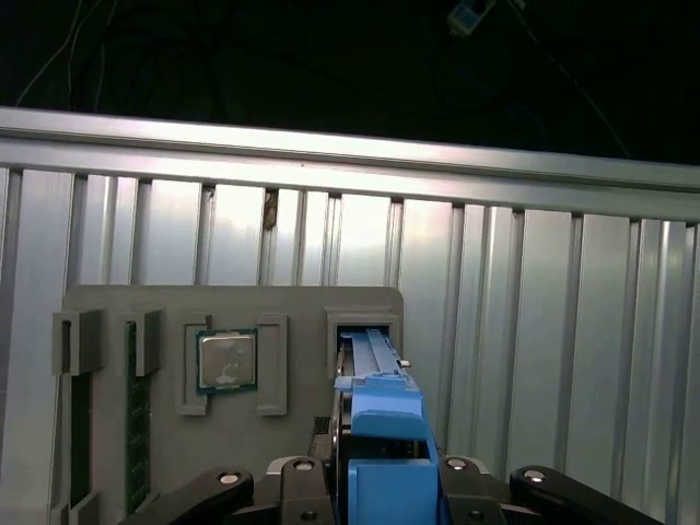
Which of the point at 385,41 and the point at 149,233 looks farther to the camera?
the point at 385,41

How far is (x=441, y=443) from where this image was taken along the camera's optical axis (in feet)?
0.917

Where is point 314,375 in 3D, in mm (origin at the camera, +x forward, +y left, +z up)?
(266, 22, -66)

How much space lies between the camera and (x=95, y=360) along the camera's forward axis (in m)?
0.253

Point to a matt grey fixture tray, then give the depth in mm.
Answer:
[296, 305], 265 mm

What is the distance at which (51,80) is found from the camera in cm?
111.6

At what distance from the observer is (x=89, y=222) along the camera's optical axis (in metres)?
0.269

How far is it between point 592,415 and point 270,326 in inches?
8.63

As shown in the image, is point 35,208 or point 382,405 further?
point 35,208

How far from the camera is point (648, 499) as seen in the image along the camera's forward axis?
285mm

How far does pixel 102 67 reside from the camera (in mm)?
1116

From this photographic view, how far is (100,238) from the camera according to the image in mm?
269

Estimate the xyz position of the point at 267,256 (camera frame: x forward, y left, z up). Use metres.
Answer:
(0.276, 0.053, 0.008)

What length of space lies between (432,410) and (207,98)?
3.557ft

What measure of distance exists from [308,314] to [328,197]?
0.249 ft

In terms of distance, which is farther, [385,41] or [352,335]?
[385,41]

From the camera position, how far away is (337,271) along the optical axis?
0.908 feet

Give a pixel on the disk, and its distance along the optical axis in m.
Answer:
(383, 421), 0.110 m

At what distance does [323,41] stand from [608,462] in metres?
1.142
